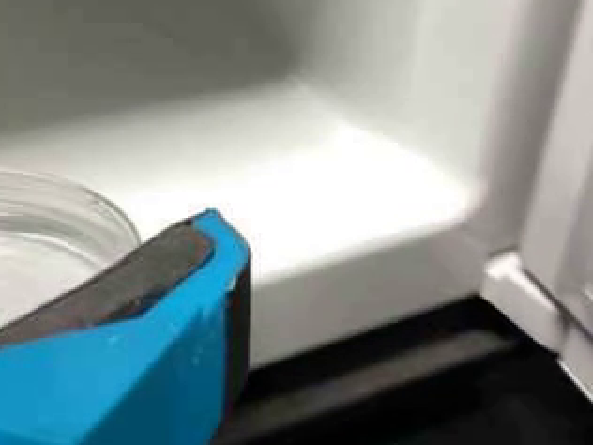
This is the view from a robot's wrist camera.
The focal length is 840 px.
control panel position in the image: Can't see any control panel.
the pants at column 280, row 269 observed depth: Pants not visible.
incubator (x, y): column 205, row 130
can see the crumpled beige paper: Nope.
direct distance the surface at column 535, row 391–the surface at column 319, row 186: 10.8 centimeters.
